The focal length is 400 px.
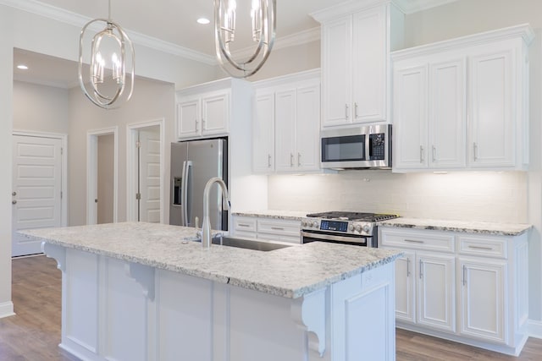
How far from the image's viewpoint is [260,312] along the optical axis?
1.79 m

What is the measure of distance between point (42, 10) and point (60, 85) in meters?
3.44

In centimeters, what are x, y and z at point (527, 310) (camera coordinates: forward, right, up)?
(326, 208, -106)

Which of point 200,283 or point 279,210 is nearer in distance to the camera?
point 200,283

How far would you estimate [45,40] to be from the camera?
4027mm

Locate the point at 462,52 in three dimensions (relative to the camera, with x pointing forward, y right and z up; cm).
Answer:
(324, 155, 103)

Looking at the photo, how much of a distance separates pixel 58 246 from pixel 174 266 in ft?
5.19

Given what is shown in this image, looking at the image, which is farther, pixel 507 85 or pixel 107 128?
pixel 107 128

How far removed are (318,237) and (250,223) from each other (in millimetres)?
983

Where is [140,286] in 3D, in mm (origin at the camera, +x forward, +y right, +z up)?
(2346, -766, -620)

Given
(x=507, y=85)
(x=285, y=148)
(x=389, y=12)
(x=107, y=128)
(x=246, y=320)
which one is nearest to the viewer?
(x=246, y=320)

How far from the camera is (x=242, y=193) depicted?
4.74 meters

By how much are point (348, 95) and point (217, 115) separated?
1630mm

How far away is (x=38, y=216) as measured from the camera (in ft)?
22.4

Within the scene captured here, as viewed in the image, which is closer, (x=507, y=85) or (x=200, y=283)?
(x=200, y=283)

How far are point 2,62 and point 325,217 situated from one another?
3.35 meters

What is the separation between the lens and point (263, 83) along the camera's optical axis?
4.66 meters

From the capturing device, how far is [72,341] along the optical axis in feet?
9.51

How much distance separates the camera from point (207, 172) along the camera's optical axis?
4.66m

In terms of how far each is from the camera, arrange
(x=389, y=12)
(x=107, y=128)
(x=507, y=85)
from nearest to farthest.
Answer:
(x=507, y=85) < (x=389, y=12) < (x=107, y=128)

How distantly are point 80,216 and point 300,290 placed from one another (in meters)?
6.59

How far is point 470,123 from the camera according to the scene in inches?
126

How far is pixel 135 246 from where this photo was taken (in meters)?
2.20
